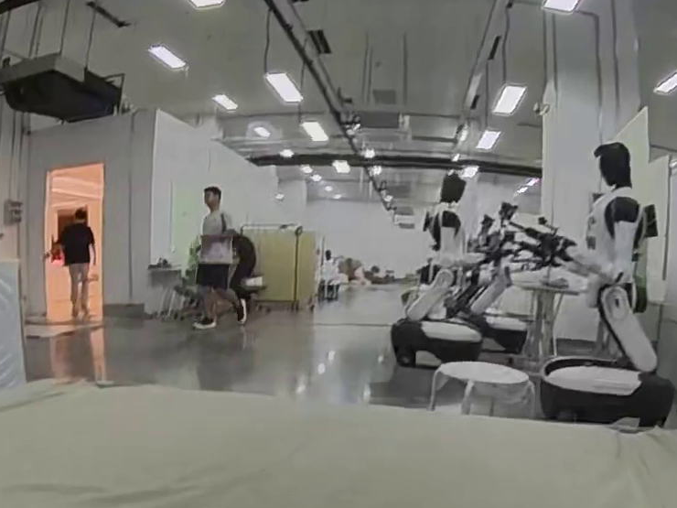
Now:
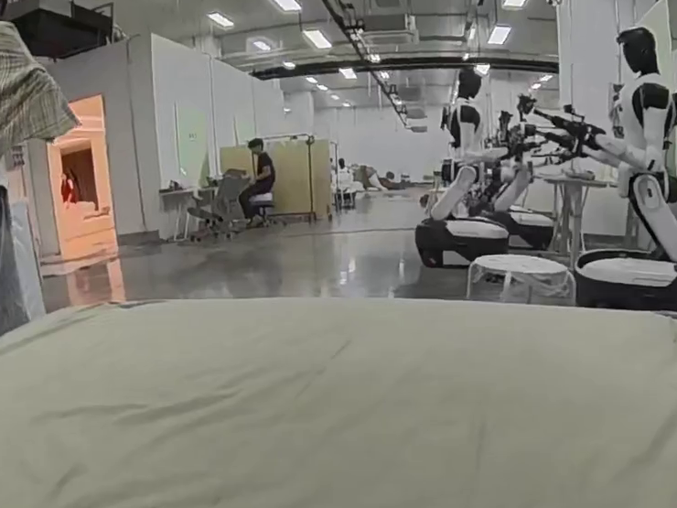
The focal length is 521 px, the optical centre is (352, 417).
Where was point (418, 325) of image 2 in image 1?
[369, 434]
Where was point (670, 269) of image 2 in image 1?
[633, 378]
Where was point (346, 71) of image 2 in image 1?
[339, 164]
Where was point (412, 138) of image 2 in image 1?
[398, 234]
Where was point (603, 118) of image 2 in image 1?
[578, 228]
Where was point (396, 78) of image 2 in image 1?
[387, 174]
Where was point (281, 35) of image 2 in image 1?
[280, 123]
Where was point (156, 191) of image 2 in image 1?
[146, 266]
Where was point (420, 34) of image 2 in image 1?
[413, 133]
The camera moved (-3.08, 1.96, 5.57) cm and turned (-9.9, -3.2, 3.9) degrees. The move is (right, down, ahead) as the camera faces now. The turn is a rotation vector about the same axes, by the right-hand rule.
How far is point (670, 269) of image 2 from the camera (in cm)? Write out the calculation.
Same point in image 1: (633, 378)
Lens distortion: too large to triangulate
Estimated depth ≈ 221.0 cm
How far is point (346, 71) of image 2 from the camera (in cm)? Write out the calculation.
Same point in image 1: (339, 164)
Lens distortion: too large to triangulate
Estimated depth ≈ 671.9 cm
